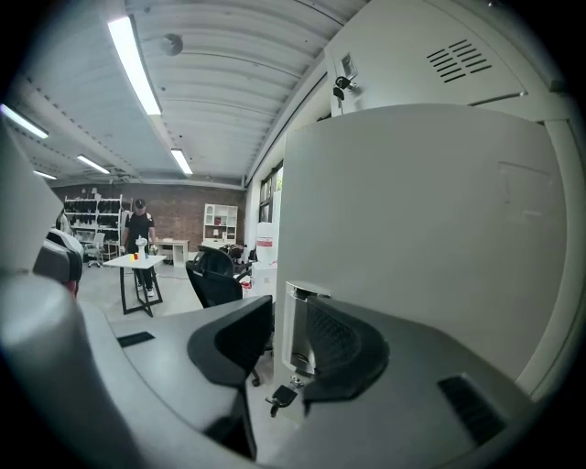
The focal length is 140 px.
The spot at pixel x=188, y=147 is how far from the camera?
Around 2292 millimetres
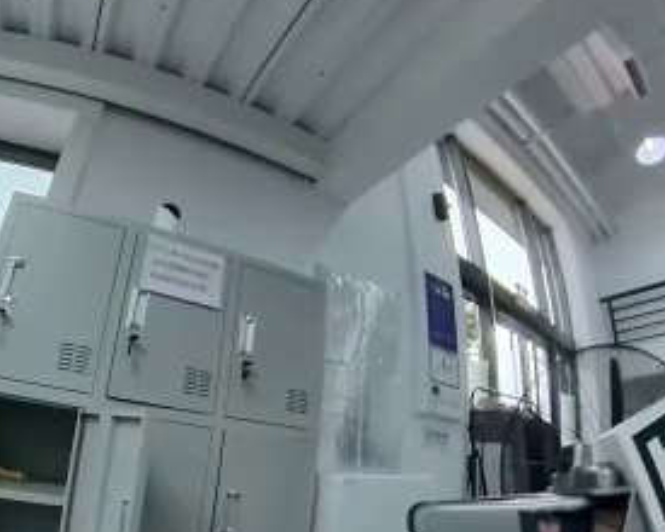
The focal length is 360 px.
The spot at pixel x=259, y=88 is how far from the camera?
Around 1769 millimetres
